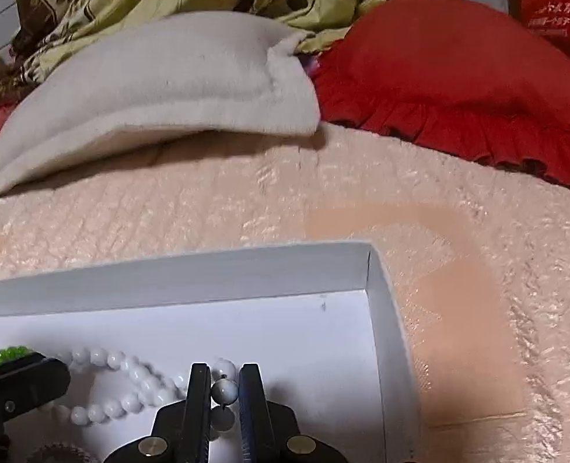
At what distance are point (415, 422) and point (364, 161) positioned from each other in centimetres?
19.5

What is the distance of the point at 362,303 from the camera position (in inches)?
6.75

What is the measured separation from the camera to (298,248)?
16.3 cm

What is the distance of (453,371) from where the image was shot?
13.8cm

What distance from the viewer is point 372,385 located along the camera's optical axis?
14.0cm

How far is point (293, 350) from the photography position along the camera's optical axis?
0.516 feet

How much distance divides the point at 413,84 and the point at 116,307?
29.0cm

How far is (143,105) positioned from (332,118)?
0.528 feet

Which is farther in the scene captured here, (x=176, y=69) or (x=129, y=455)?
(x=176, y=69)

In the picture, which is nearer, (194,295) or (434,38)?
(194,295)

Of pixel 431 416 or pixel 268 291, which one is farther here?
pixel 268 291

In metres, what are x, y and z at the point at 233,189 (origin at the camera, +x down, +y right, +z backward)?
(-0.031, -0.037, -0.258)

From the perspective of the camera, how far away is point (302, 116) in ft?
0.83

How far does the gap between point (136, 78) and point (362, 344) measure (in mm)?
269

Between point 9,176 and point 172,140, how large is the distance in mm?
190

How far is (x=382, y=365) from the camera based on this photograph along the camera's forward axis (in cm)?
14.1

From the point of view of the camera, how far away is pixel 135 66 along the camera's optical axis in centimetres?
27.8

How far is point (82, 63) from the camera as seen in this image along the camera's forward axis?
0.32 m

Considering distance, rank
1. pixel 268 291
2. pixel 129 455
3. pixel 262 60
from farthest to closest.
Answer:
pixel 262 60 → pixel 268 291 → pixel 129 455

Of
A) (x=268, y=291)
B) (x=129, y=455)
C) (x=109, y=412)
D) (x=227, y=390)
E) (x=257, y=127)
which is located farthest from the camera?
(x=257, y=127)

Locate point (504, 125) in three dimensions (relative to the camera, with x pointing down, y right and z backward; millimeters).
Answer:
(-90, 180, -244)

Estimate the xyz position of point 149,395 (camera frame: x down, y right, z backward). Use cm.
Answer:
(7.4, -6.0, -14.2)

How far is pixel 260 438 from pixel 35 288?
181mm
